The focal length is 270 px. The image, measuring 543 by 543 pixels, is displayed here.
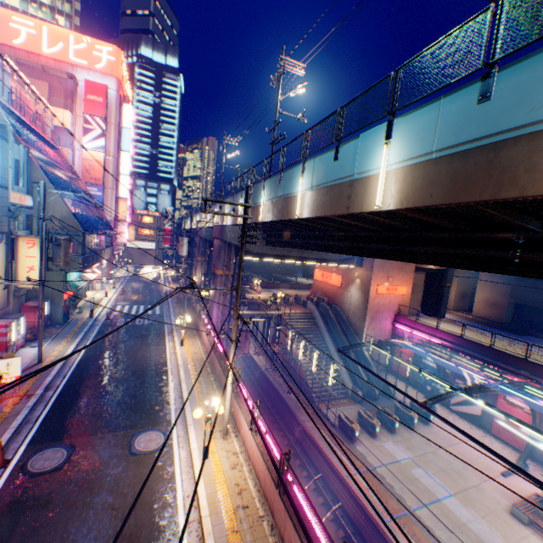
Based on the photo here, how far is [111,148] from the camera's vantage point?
3916 centimetres

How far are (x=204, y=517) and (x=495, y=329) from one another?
4265 cm

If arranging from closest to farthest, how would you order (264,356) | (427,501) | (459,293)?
(427,501) < (264,356) < (459,293)

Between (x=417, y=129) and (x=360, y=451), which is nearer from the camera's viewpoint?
(x=417, y=129)

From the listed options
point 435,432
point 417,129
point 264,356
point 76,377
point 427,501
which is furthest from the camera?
point 264,356

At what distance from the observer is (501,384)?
16688 mm

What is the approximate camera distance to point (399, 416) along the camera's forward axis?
2362cm

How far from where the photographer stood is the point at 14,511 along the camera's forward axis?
25.2 ft

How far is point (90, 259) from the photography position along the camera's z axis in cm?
2386

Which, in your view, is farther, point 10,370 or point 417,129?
point 10,370

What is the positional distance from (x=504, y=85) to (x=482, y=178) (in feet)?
5.62

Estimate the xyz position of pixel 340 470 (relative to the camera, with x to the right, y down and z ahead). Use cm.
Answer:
(449, 1292, 1762)

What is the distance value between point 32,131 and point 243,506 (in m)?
36.9

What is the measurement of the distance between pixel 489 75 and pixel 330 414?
79.6 ft

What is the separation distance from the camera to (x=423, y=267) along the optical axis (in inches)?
1350

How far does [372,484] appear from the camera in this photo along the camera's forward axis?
16.7 meters

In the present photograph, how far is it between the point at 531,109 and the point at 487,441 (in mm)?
27213

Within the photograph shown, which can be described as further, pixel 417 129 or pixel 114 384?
pixel 114 384

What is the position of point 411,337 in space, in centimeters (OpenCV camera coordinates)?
(1566, 738, 3047)

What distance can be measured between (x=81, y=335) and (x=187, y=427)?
13167 mm

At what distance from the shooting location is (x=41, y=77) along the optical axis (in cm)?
3522

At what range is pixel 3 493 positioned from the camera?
8.14 m

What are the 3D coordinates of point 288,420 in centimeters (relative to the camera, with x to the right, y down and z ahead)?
(145, 1306, 2381)
